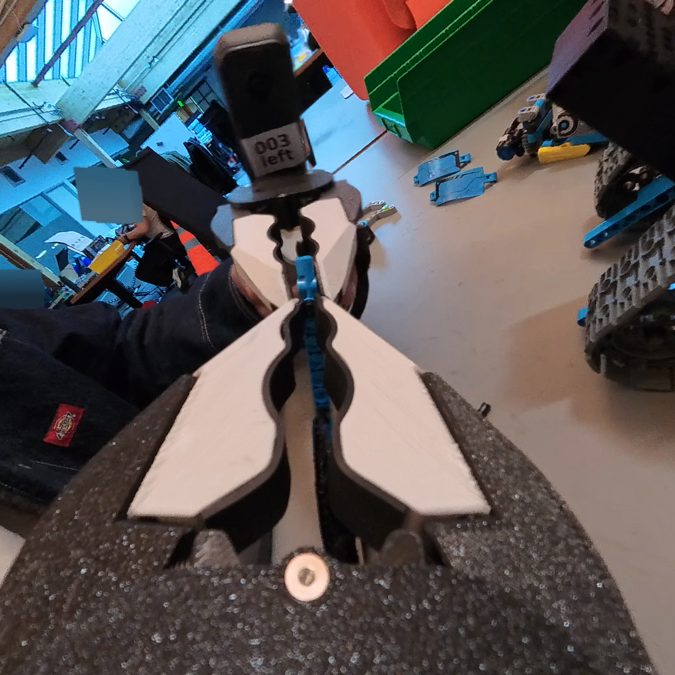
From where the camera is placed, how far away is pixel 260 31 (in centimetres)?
20.6

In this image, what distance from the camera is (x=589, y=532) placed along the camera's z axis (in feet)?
0.529

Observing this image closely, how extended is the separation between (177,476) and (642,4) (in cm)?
22.9

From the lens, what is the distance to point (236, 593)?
0.049 m

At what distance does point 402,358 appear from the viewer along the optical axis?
0.102 metres

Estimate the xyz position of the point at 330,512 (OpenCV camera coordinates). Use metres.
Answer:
(-0.003, 0.063, 0.133)

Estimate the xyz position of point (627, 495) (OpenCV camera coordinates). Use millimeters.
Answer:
(118, 66, 163)

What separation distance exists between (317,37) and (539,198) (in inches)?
31.73

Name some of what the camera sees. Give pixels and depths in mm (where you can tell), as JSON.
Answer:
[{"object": "long blue beam", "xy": [317, 369]}, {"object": "black block", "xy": [660, 89], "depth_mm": 136}]

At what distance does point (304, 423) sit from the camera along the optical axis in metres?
0.306

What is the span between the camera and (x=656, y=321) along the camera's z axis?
17.3 centimetres

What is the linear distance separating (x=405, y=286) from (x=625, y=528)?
236 mm

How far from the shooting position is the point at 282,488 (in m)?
0.075

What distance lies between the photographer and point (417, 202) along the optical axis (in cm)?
45.1
